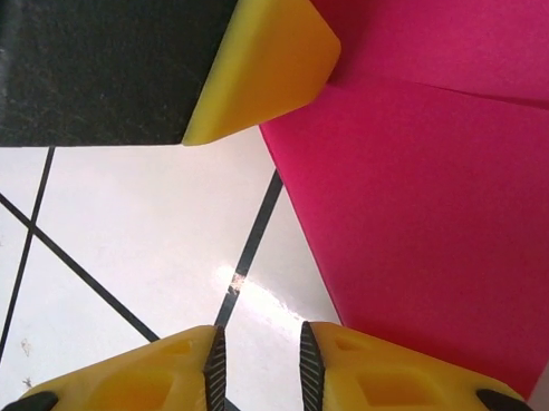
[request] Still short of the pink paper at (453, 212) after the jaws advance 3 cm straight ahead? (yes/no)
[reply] No
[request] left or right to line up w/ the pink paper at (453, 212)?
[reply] Right
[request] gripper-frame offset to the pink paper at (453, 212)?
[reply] Right 4.0 cm; up 2.5 cm; forward 1.3 cm
